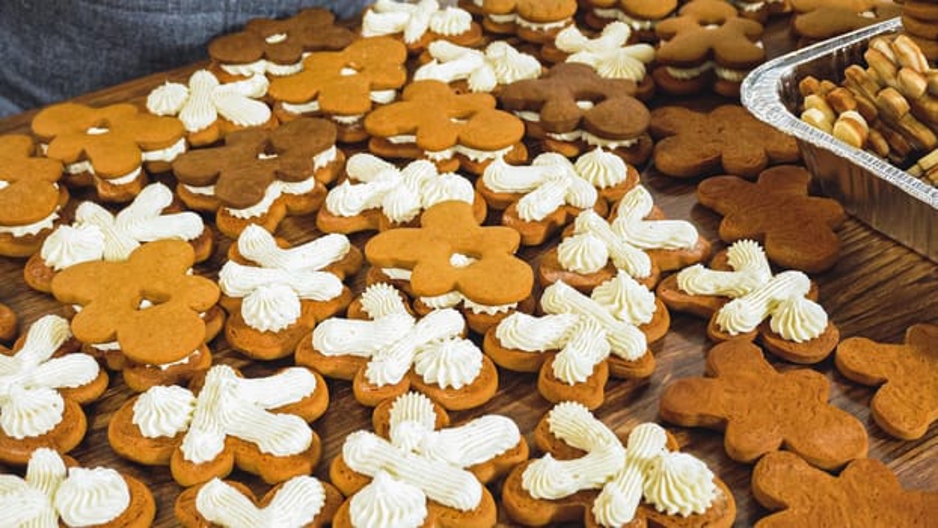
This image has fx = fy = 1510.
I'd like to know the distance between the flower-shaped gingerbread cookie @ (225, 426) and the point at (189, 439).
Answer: 1.5 cm
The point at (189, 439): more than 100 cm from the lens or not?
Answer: no
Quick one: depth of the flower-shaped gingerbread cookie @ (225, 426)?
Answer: It's roughly 60.7 cm from the lens.
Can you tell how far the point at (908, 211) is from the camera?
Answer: Its depth is about 67.5 cm.
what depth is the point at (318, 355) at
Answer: About 64.1 cm from the camera.
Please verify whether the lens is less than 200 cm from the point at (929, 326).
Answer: yes
